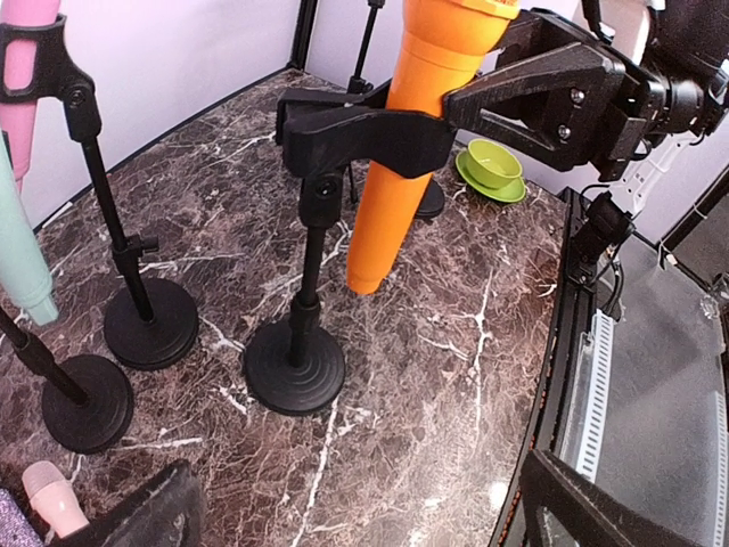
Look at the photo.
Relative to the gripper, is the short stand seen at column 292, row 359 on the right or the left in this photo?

left

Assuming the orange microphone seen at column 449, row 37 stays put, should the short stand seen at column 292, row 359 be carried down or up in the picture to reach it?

up

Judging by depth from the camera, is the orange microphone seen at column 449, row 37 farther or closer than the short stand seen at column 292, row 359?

closer

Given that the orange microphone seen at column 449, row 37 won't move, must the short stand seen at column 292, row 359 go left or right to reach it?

right

